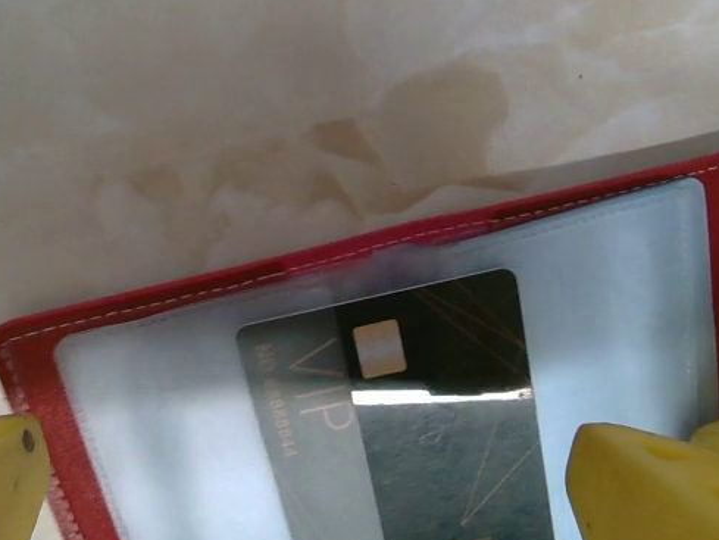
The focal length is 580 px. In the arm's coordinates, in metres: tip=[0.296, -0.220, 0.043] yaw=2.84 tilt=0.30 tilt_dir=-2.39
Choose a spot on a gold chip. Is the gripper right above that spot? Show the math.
Gold chip: pixel (380, 349)
Where the gripper would land: (293, 393)
Gap right in the image ≈ 0.016 m
Gap up in the image ≈ 0.008 m
Image right, in the arm's axes = (cos(yaw), sin(yaw)) = (cos(2.84), sin(2.84)) = (-0.955, 0.297)
Image up, in the arm's axes = (-sin(yaw), cos(yaw)) = (-0.297, -0.955)
Move = gap right × image right + gap up × image up = 0.016 × (-0.955, 0.297) + 0.008 × (-0.297, -0.955) = (-0.018, -0.003) m
New position = tip + move = (0.296, -0.220) + (-0.018, -0.003) = (0.278, -0.223) m
Distance to move = √((-0.018)² + (-0.003)²) = 0.018 m
Lined up (within 0.02 m)? 0.018 < 0.02, so yes
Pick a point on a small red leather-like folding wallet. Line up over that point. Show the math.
Small red leather-like folding wallet: pixel (137, 309)
Where the gripper would land: (293, 393)
Gap right in the image ≈ -0.031 m
Gap up in the image ≈ 0.015 m
Image right, in the arm's axes = (cos(yaw), sin(yaw)) = (cos(2.84), sin(2.84)) = (-0.955, 0.297)
Image up, in the arm's axes = (-sin(yaw), cos(yaw)) = (-0.297, -0.955)
Move = gap right × image right + gap up × image up = -0.031 × (-0.955, 0.297) + 0.015 × (-0.297, -0.955) = (0.025, -0.024) m
New position = tip + move = (0.296, -0.220) + (0.025, -0.024) = (0.321, -0.244) m
Distance to move = √(0.025² + (-0.024)²) = 0.035 m
Lined up before moving (within 0.02 m)? 0.035 ≥ 0.02, so no
